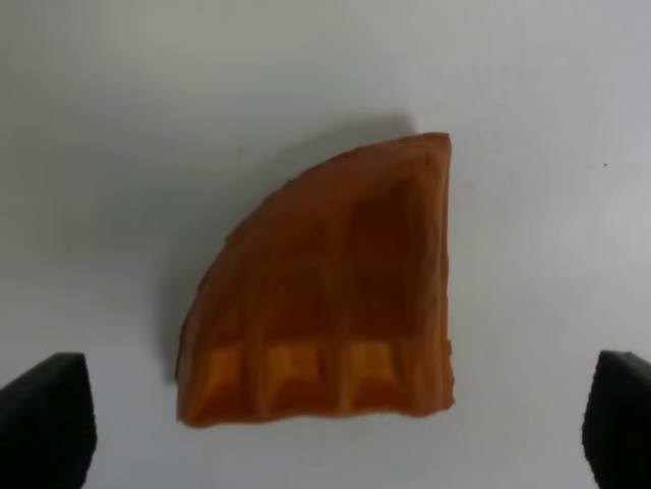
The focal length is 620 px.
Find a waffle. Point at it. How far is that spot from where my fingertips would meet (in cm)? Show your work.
Where the fingertips would meet: at (340, 399), depth ~ 12.0 cm
Waffle: at (326, 295), depth ~ 16.4 cm
Forward = object depth - fingertip depth = 16.4 - 12.0 = 4.4 cm
Right of the fingertips ~ -0.3 cm
Down from the fingertips ~ -1.6 cm
Distance = sqrt(forward**2 + right**2 + down**2) = sqrt(4.4**2 + (-0.3)**2 + (-1.6)**2) = 4.7 cm
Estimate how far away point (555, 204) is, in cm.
18.6
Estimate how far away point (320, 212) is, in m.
0.160
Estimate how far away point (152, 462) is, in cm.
21.1
